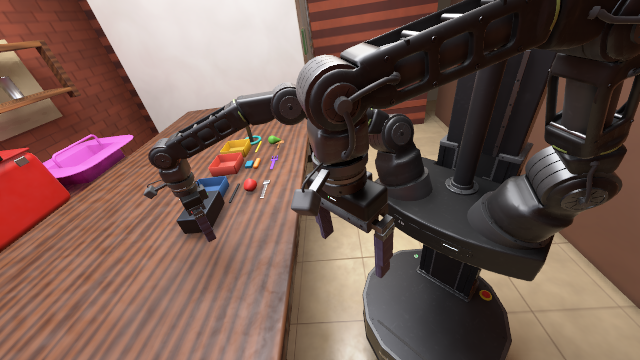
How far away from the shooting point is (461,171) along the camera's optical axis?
0.69 metres

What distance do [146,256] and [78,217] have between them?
0.53 metres

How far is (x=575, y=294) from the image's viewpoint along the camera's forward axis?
4.136 feet

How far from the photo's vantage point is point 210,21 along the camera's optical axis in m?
1.99

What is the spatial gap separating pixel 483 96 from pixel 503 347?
944 mm

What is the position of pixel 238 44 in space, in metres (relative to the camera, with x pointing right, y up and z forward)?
(-0.694, 1.154, 2.077)

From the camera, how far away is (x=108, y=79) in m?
2.71

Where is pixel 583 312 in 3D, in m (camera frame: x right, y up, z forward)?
(1.285, -0.646, 1.190)

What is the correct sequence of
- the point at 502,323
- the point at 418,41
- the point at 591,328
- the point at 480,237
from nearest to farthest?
1. the point at 418,41
2. the point at 480,237
3. the point at 502,323
4. the point at 591,328

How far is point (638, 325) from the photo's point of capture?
3.672ft

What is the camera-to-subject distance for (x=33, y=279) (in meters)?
0.79

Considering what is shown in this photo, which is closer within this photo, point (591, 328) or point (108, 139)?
point (591, 328)

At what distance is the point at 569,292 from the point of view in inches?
50.09

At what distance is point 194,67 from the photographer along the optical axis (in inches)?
86.06

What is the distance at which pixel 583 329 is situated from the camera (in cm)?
113.4

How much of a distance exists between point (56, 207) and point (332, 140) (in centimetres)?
188.6

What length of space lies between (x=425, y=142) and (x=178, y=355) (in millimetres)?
2788

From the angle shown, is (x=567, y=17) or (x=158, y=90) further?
(x=158, y=90)

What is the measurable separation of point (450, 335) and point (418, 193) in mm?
674

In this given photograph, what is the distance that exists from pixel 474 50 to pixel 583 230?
1847mm

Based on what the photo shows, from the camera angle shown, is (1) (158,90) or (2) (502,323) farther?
(1) (158,90)

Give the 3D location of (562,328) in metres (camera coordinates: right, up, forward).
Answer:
(1.141, -0.699, 1.148)

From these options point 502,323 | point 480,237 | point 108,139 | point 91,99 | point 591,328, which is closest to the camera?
point 480,237
